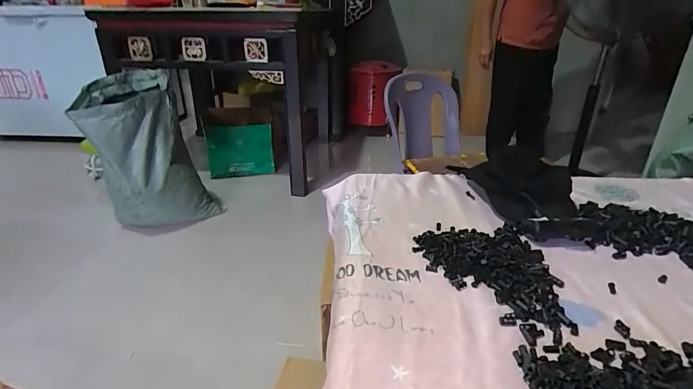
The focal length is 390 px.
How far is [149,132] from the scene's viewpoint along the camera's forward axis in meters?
1.444

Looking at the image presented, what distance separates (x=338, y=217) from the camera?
0.740 meters

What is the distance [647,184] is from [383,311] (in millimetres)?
729

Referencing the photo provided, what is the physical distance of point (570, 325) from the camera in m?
0.453

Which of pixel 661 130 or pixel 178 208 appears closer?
pixel 178 208

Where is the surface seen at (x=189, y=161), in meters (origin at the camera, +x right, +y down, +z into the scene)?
(-0.633, -0.134, 1.549)

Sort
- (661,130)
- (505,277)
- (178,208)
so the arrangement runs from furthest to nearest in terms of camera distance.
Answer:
(661,130)
(178,208)
(505,277)

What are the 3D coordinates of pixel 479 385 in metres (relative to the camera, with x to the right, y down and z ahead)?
(0.132, 0.190, 0.382)

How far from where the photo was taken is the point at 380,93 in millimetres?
2850

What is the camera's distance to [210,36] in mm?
1526

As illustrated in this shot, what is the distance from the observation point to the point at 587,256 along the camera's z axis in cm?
59.2

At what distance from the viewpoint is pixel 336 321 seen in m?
0.462

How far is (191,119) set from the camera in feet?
8.877

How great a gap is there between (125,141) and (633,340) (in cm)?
150.1

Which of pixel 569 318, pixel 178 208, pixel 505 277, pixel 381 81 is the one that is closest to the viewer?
pixel 569 318

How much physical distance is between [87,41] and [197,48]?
1.019 metres

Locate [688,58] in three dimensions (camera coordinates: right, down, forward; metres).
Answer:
(1.587, -0.633, 1.786)

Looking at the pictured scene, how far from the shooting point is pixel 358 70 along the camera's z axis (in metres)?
2.713

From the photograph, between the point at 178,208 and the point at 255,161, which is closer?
the point at 178,208

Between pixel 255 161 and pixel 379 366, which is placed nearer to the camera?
pixel 379 366

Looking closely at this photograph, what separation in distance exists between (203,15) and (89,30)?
3.320 feet

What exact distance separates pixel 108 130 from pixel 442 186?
3.897 ft

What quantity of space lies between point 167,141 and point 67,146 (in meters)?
1.290
